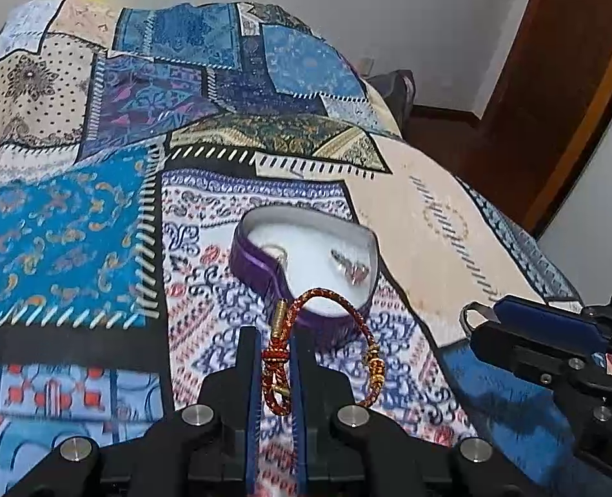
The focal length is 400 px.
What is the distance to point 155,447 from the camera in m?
0.068

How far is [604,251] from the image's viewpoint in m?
0.996

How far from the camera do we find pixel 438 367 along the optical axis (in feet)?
0.773

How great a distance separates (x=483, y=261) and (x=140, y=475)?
14.23 inches

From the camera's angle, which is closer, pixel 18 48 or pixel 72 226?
pixel 72 226

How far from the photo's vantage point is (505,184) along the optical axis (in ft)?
6.096

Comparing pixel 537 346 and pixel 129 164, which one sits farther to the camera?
pixel 129 164

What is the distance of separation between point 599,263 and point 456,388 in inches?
45.79

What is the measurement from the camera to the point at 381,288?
290 millimetres

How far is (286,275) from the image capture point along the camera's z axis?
0.241m

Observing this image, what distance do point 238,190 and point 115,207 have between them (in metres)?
0.103

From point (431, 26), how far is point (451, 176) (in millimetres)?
1632

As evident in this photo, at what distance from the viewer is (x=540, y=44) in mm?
1589

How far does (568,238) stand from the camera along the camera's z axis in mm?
1120

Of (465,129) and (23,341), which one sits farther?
(465,129)

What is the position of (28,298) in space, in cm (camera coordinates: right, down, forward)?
(-16.8, 3.2, 19.8)

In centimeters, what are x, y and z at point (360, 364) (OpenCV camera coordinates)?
(3.4, 7.0, 23.3)
